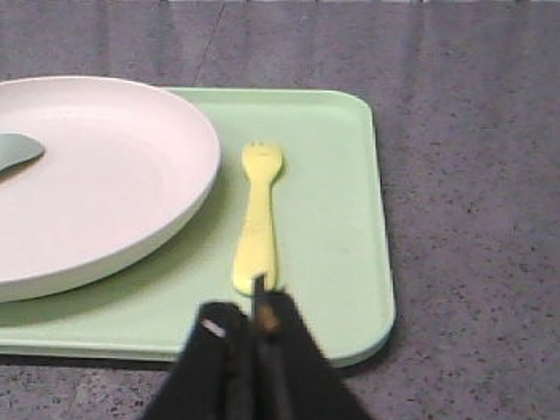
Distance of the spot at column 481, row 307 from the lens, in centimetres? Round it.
39 cm.

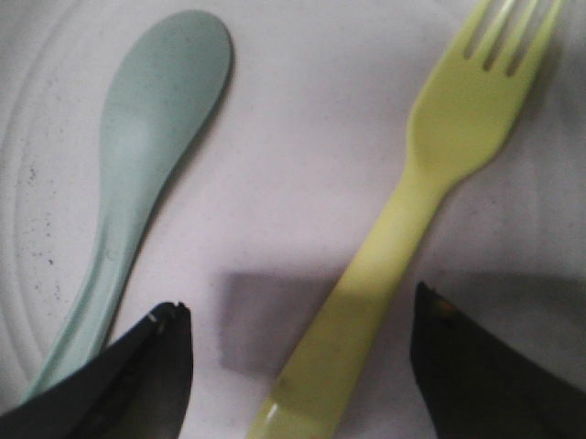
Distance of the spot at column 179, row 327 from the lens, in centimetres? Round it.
11 cm.

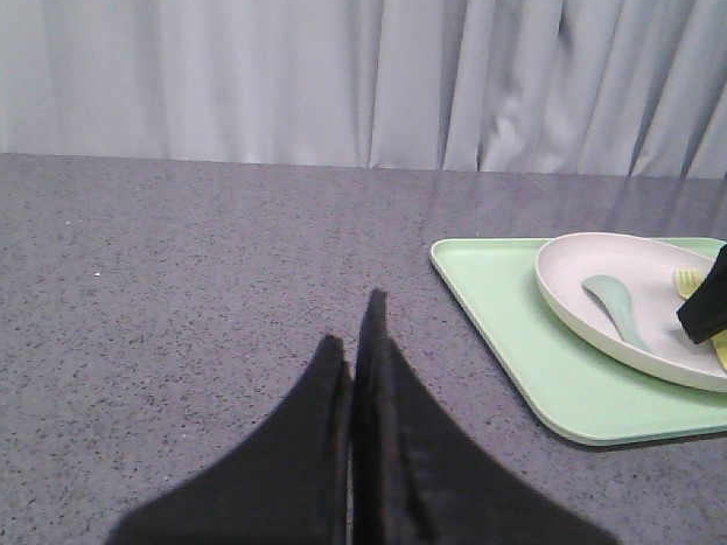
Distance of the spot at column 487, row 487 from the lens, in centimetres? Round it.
7 cm.

